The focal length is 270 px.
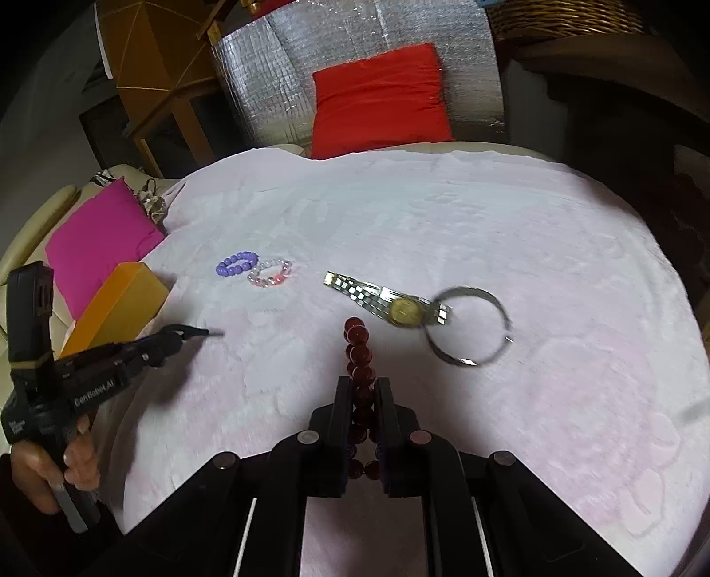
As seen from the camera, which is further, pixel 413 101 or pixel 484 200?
pixel 413 101

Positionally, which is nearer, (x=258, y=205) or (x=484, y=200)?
(x=484, y=200)

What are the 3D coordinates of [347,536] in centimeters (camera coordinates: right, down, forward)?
(-0.6, 11.8, 10.8)

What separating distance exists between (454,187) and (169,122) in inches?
44.63

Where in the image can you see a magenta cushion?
(98, 239)

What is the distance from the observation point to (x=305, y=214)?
1.136ft

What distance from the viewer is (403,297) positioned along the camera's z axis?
208 millimetres

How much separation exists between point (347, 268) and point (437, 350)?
0.12 metres

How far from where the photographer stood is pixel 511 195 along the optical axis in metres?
0.27

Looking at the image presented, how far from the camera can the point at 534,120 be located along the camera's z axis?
1.912ft

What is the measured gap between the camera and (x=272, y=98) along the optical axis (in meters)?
0.78

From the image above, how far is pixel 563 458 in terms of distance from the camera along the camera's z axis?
0.335ft

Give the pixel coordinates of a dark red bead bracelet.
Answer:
(356, 344)

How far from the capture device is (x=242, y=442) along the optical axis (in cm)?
15.7

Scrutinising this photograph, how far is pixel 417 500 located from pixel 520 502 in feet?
0.28

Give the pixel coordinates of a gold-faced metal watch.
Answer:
(390, 301)

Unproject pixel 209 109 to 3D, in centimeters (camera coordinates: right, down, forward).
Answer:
(-60.4, -82.1, 74.9)

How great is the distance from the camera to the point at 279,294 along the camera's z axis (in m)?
0.24

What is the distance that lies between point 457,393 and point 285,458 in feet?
0.37

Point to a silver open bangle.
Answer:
[470, 326]

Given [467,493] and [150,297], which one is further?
[150,297]
